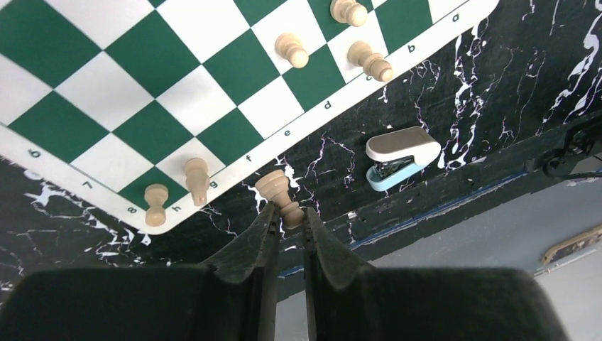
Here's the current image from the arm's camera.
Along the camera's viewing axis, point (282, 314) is 43 centimeters out.
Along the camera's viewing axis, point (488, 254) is 56 centimeters out.
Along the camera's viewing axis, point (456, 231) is 45 centimeters out.
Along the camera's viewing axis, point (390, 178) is 28 centimeters out.
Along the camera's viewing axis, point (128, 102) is 19 centimeters out.
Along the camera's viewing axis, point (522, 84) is 29 centimeters out.
